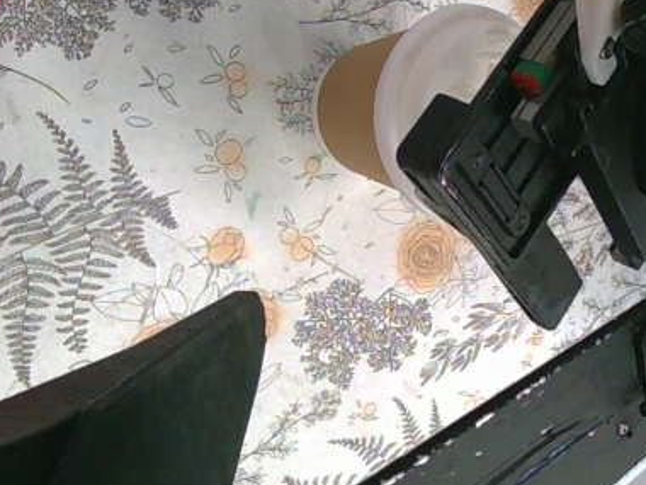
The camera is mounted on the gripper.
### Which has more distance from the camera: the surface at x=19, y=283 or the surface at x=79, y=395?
the surface at x=19, y=283

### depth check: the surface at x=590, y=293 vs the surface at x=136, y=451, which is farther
the surface at x=590, y=293

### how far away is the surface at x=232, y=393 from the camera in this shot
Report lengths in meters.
0.136 m

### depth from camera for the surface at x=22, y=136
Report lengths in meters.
0.313 m

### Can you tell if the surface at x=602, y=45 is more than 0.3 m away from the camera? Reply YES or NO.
NO

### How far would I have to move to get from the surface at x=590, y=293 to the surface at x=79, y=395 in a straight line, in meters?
0.443 m

